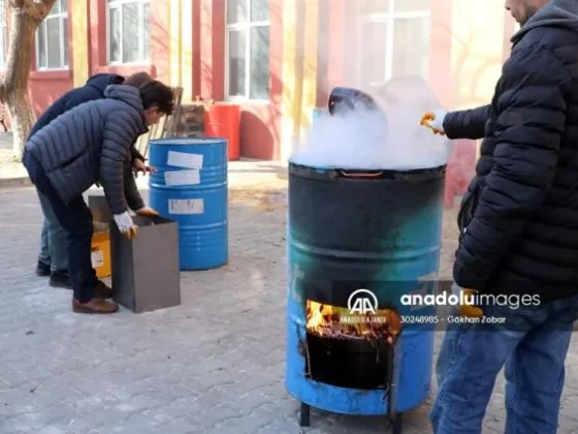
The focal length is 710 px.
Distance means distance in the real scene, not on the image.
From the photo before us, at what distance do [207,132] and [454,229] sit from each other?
6112mm

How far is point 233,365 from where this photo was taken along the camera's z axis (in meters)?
3.94

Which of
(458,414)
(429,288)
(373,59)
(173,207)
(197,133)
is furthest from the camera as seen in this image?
(197,133)

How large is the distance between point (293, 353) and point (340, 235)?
2.16 feet

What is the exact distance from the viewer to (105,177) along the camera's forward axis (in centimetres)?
435

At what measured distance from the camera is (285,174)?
1081cm

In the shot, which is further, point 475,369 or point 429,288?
point 429,288

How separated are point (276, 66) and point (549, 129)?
10.1m

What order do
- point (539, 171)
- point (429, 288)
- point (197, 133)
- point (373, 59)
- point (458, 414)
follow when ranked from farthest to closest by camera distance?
1. point (197, 133)
2. point (373, 59)
3. point (429, 288)
4. point (458, 414)
5. point (539, 171)

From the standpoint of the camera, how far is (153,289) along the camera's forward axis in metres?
4.79

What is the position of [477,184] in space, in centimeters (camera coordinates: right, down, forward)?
(62, -11, 234)

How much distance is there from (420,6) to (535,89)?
305 inches

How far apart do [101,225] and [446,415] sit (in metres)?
3.62

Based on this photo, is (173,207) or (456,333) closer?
(456,333)

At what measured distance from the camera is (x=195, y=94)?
13111 mm

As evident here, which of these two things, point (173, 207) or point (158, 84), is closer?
point (158, 84)

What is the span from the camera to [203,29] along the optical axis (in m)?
12.9

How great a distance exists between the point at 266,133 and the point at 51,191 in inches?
312

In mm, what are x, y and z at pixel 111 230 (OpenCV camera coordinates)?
(-1218, 96, 4848)

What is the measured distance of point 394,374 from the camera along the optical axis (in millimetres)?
2976

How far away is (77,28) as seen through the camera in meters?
15.9

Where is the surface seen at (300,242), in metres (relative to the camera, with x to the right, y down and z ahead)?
(0.05, 0.11, 2.95)

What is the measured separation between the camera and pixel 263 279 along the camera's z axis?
558 cm
